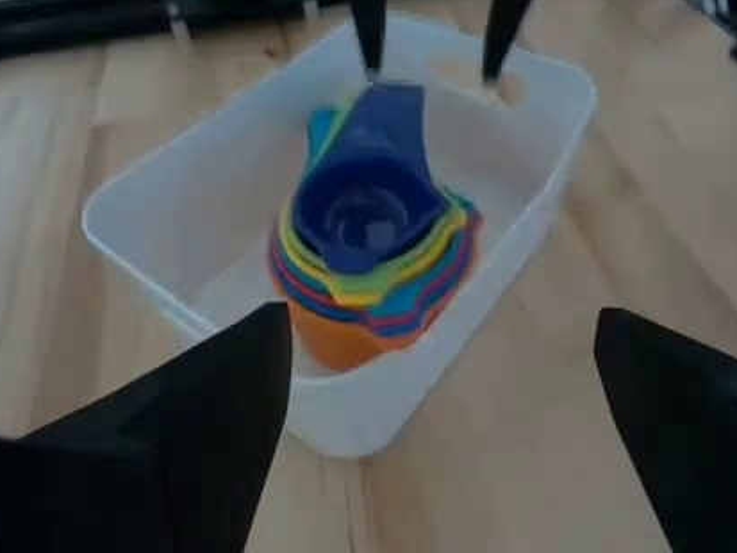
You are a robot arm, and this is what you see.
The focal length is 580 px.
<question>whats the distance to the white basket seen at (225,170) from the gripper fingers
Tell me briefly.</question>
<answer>Close to 198 millimetres.</answer>
